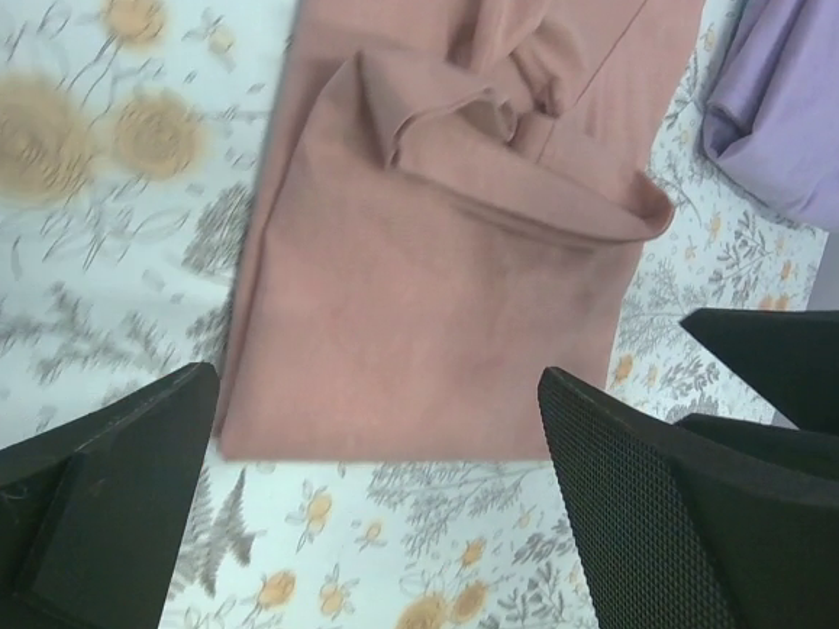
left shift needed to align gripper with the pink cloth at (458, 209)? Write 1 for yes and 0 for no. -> 0
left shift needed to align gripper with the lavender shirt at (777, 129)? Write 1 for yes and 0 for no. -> 0
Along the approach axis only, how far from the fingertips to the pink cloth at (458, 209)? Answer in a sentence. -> In the pointing direction, the distance still to close between the jaws and the pink cloth at (458, 209) is 5.1 inches.
